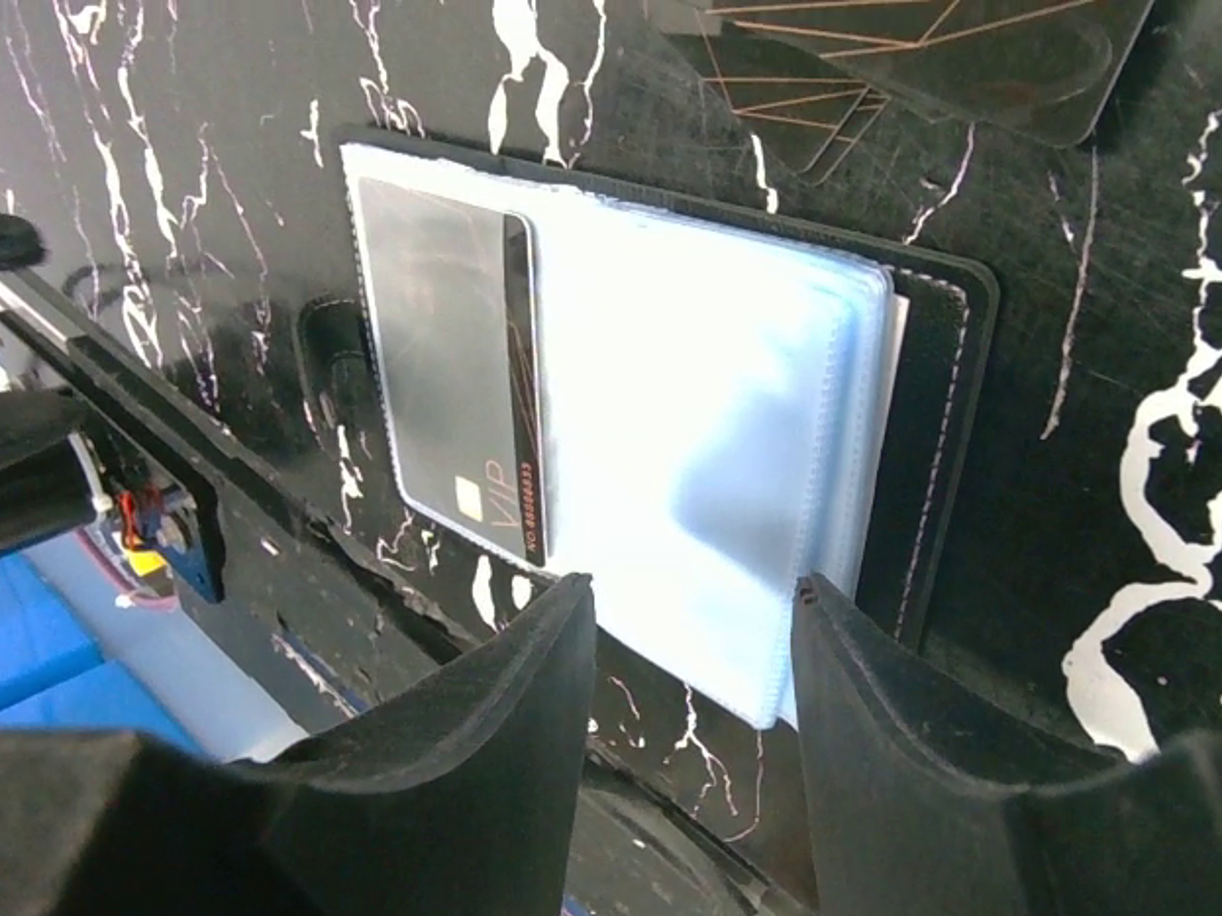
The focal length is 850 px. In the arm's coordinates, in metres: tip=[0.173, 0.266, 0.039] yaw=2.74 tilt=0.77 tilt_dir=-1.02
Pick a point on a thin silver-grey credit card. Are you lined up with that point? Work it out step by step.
Thin silver-grey credit card: pixel (442, 246)
Where the gripper would land, going straight down: (751, 545)
Gap right in the picture: about -0.079 m
Gap up in the picture: about 0.048 m
Picture right, in the arm's axes = (cos(yaw), sin(yaw)) = (cos(2.74), sin(2.74)) = (-0.920, 0.391)
Picture up, in the arm's axes = (-sin(yaw), cos(yaw)) = (-0.391, -0.920)
Move = gap right * picture right + gap up * picture up = -0.079 * (-0.920, 0.391) + 0.048 * (-0.391, -0.920) = (0.054, -0.075) m
Goal = tip + move = (0.173, 0.266) + (0.054, -0.075) = (0.227, 0.191) m
Length of the move = sqrt(0.054^2 + (-0.075)^2) = 0.092 m
Lined up (within 0.02 m)? 0.092 >= 0.02, so no
